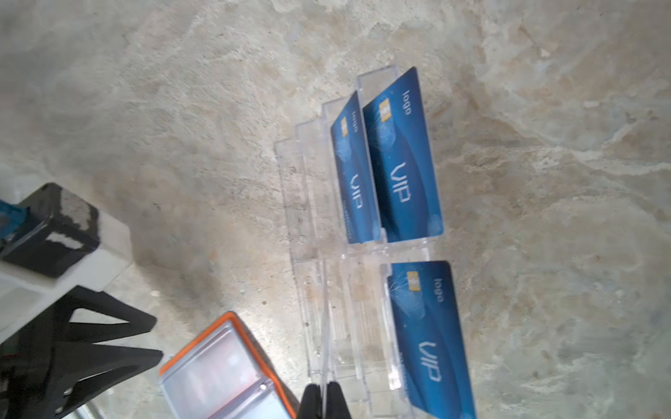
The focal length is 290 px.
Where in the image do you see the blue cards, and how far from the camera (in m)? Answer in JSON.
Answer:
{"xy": [403, 157], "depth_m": 0.169}

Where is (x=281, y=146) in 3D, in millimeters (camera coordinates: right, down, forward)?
(-54, -55, 284)

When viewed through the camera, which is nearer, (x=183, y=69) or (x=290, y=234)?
(x=290, y=234)

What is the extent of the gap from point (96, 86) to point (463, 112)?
1.241 feet

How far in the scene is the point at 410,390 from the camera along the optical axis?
0.599 ft

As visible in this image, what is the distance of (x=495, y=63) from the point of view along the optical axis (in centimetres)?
27.2

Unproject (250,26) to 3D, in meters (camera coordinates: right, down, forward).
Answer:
(-0.087, -0.169, 0.300)

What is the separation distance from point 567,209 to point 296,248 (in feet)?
0.764

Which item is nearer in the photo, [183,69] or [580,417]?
[580,417]

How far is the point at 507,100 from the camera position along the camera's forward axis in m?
0.268

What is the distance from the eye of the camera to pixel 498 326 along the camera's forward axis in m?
0.250

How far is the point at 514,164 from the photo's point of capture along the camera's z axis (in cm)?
26.2

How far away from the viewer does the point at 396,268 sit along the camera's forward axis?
0.187 meters

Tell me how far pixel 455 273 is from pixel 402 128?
146 mm

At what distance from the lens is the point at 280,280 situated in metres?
0.272

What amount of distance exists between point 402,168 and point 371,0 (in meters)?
0.199

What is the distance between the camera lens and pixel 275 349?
0.874 feet
